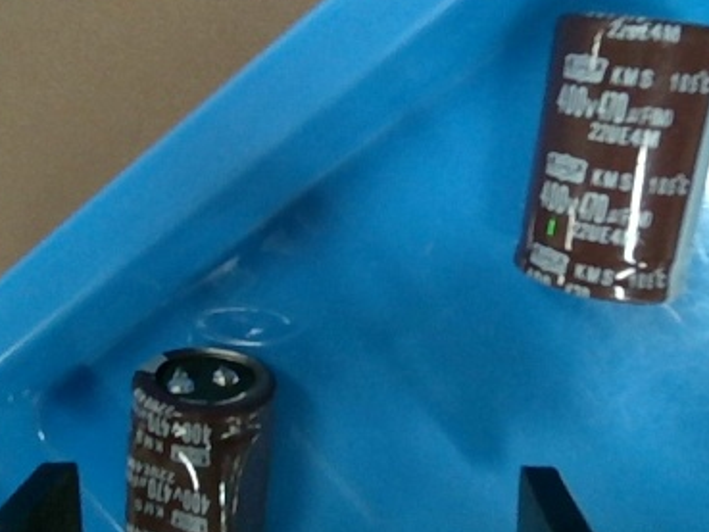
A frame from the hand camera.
Prompt: Estimate the camera's range to the tray seen at (360, 141). Give it in inches. Roughly is fine. Format: JSON
Response: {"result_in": 6}

Prompt: Estimate the camera's range to the point at (137, 48). Give it in inches. Roughly is fine. Format: JSON
Response: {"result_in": 6}

Prompt: Estimate the camera's range to the point at (33, 196). Give it in inches. Roughly is fine. Format: JSON
Response: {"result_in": 7}

Prompt: Estimate the camera's range to the point at (150, 244). Give it in inches. Roughly is fine. Format: JSON
Response: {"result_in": 5}

Prompt: Estimate the camera's range to the point at (690, 519). Give it in inches. Roughly is fine. Format: JSON
Response: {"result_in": 7}

Prompt: Estimate the camera's range to the point at (135, 314). Give it in inches. Roughly is fine. Format: JSON
Response: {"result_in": 6}

Prompt: Please report the distance between the lens and the point at (546, 4). Give it in inches. Roughly is fine. Format: JSON
Response: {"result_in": 5}

